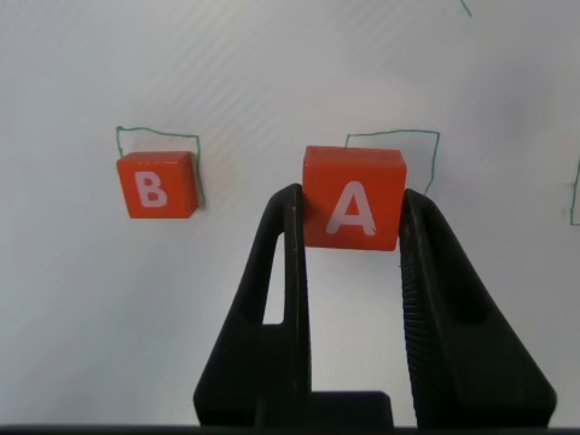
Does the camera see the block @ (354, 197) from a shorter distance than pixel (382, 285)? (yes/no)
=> yes
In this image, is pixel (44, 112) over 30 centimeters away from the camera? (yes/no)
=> no
